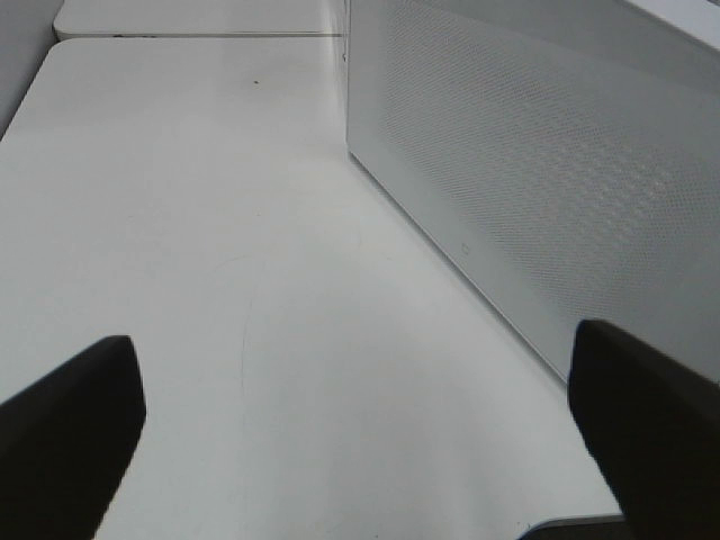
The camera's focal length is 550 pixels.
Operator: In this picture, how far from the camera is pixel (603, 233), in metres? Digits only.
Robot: 0.306
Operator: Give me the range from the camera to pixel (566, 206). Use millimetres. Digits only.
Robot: 322
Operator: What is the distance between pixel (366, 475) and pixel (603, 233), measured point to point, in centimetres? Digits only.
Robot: 20.5
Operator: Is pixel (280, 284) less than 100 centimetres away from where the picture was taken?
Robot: yep
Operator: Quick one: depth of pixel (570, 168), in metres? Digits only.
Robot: 0.309
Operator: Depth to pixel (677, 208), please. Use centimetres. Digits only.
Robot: 26.0
